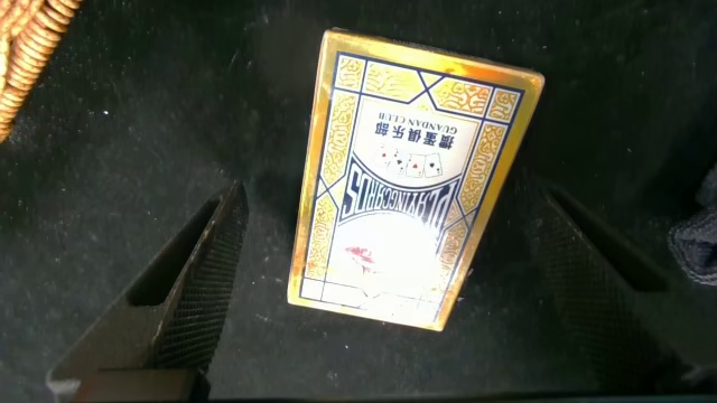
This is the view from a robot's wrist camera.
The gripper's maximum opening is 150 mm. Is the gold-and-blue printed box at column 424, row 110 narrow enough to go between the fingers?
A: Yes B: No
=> A
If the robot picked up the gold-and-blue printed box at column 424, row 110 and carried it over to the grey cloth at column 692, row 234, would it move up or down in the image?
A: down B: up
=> A
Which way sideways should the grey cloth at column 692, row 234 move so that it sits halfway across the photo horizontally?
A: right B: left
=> B
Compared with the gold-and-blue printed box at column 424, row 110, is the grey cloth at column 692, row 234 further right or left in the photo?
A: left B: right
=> B
